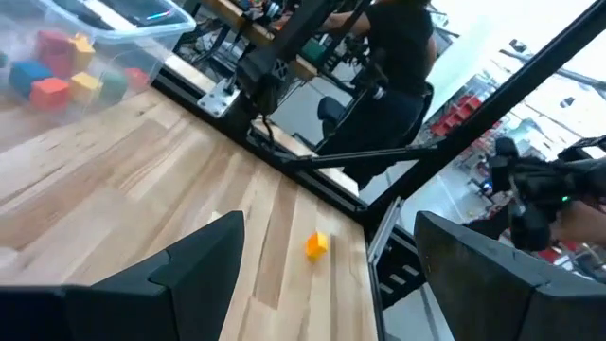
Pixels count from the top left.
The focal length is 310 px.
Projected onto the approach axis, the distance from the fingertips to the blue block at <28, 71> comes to 27.1 cm.
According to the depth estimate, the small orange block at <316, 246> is 50.4 cm from the camera.
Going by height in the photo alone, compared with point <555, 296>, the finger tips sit higher.
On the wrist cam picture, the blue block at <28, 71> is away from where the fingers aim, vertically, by 4.6 cm up.
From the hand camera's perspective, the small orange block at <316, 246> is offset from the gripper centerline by 23.0 cm down.
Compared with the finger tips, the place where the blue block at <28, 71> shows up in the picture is higher.
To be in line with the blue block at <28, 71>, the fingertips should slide 32.9 cm to the left.
